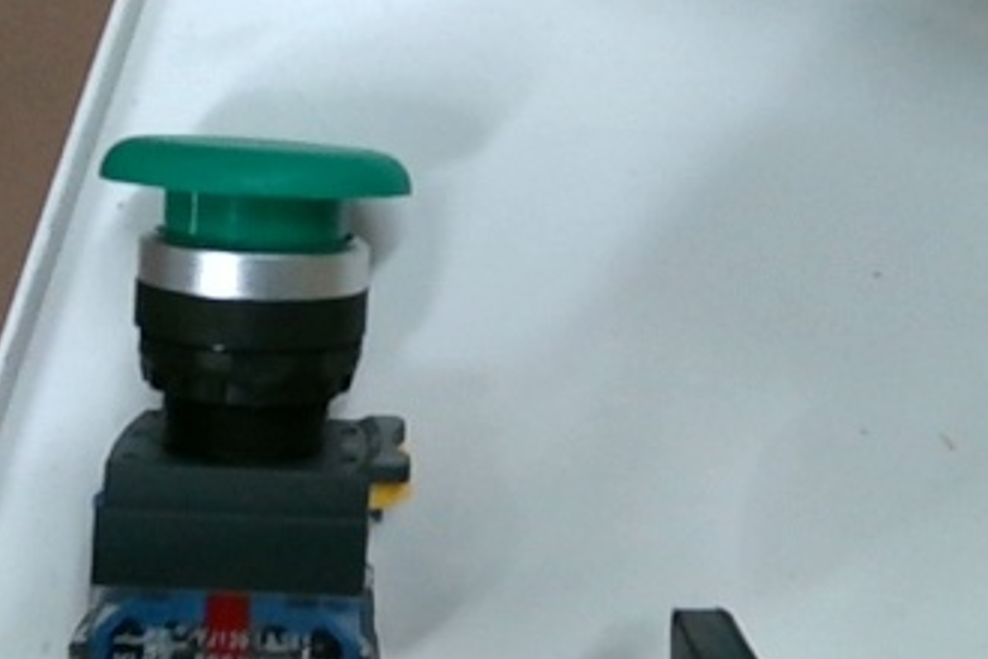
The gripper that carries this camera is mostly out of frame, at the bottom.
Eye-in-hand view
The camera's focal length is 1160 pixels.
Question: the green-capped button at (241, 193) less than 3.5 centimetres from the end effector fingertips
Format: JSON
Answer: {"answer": false}

